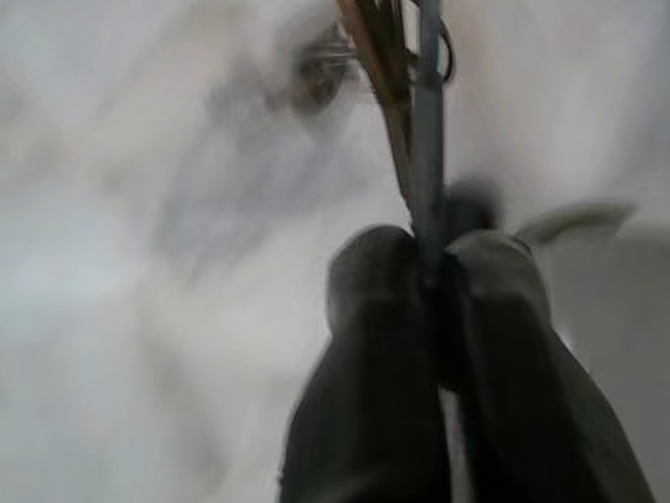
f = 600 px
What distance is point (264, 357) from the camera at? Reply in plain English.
Maybe 26.4 in.
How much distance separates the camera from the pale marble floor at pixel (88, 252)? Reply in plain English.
Somewhere near 27.4 in.
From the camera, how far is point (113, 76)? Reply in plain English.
Close to 25.7 in.
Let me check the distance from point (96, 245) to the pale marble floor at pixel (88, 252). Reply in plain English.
About 0.5 in.
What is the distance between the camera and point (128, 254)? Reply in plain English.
26.9 in.
